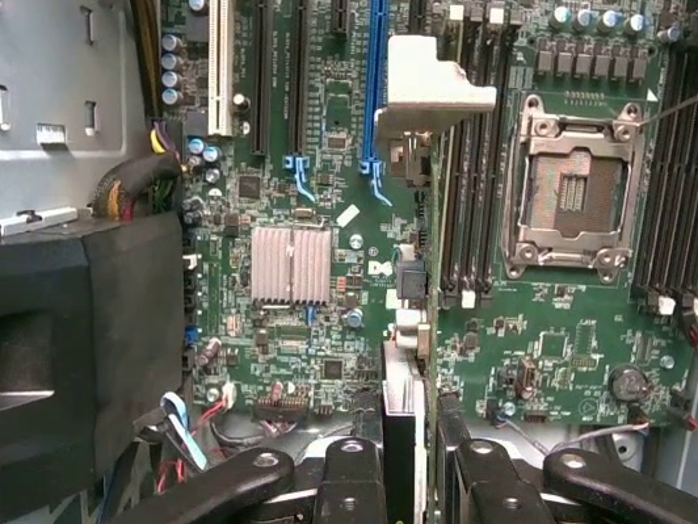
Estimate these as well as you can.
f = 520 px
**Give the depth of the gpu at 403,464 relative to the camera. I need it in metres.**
~0.12 metres.

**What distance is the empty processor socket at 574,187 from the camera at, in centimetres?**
~28 centimetres.

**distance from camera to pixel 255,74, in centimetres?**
~27 centimetres.

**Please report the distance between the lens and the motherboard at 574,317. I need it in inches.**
~12 inches.

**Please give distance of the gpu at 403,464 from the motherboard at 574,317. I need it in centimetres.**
~22 centimetres.

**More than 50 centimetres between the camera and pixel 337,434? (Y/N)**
N.

